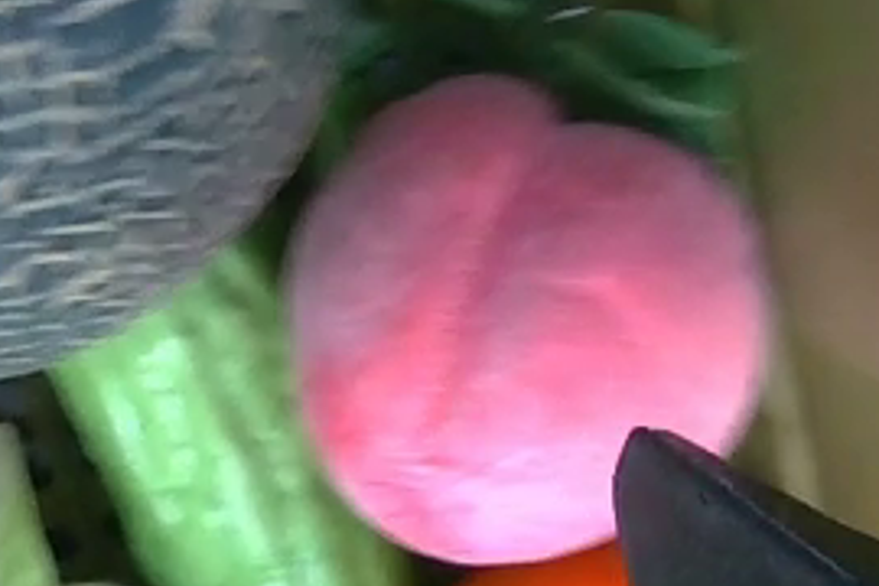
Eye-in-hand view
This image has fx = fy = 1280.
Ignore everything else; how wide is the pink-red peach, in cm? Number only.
7.1

